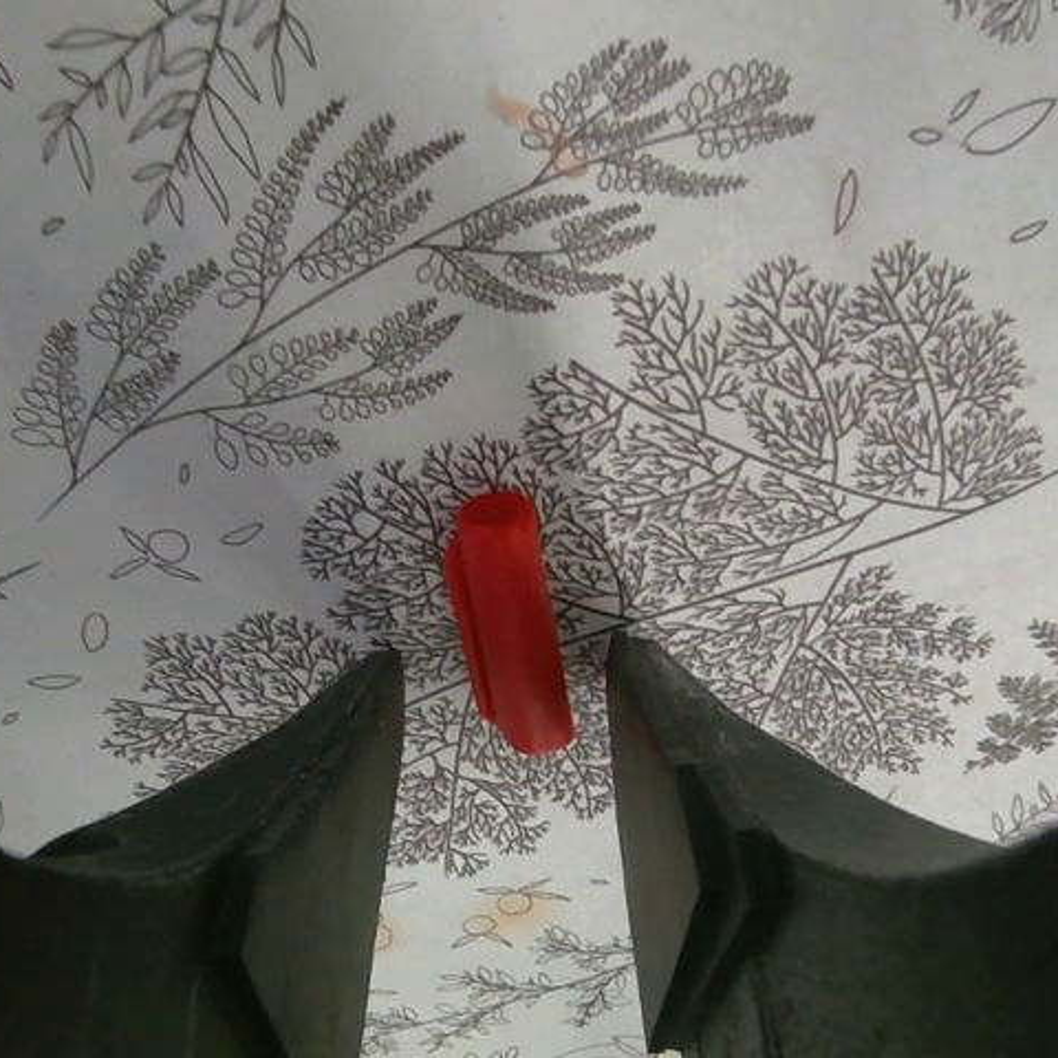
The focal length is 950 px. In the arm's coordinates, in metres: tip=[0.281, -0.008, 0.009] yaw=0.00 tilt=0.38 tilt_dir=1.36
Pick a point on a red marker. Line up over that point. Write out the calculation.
Red marker: pixel (499, 596)
Where the gripper would land: (506, 658)
Offset right in the picture ≈ -0.001 m
Offset up in the picture ≈ 0.017 m
Picture right, in the arm's axes = (cos(yaw), sin(yaw)) = (cos(0.00), sin(0.00)) = (1.000, 0.000)
Picture up, in the arm's axes = (-sin(yaw), cos(yaw)) = (0.000, 1.000)
Move = offset right × picture right + offset up × picture up = -0.001 × (1.000, 0.000) + 0.017 × (0.000, 1.000) = (-0.001, 0.017) m
Goal = tip + move = (0.281, -0.008) + (-0.001, 0.017) = (0.280, 0.009) m
Distance to move = √((-0.001)² + 0.017²) = 0.017 m
Lined up before the move (within 0.02 m)? 0.017 < 0.02, so yes
